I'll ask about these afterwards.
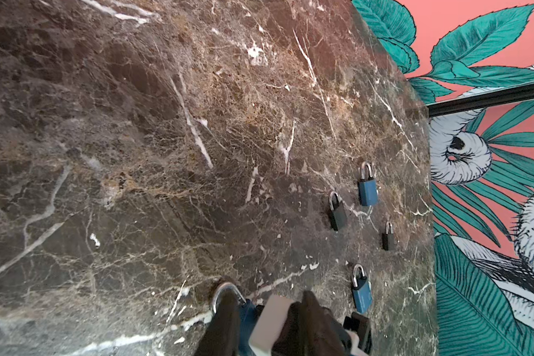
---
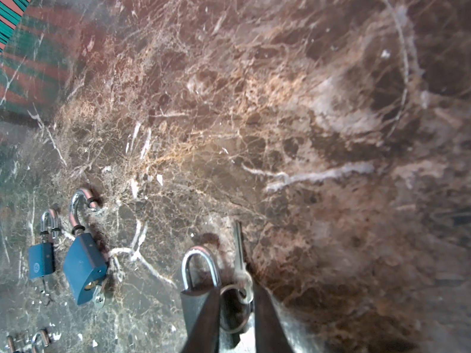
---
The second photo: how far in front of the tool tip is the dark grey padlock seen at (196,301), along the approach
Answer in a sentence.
It's 10 mm.
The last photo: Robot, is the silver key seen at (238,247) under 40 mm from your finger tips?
yep
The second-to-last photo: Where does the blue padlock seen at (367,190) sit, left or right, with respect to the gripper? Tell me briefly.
Right!
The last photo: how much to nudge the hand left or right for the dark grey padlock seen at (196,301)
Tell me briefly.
Around 20 mm left.
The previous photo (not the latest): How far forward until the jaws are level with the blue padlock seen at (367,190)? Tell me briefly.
325 mm more.
